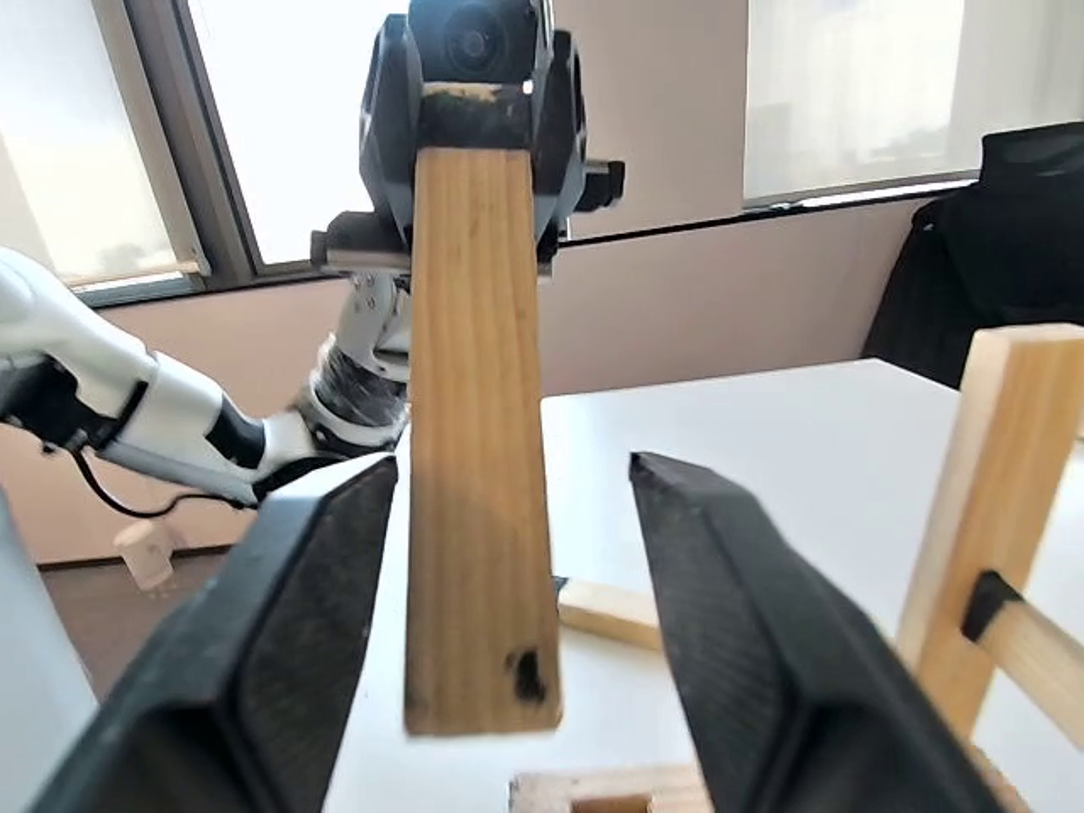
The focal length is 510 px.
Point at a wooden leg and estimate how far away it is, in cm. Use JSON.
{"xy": [480, 605], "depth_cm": 10.0}
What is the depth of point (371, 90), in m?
0.154
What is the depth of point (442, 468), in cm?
11.1
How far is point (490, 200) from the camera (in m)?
0.143
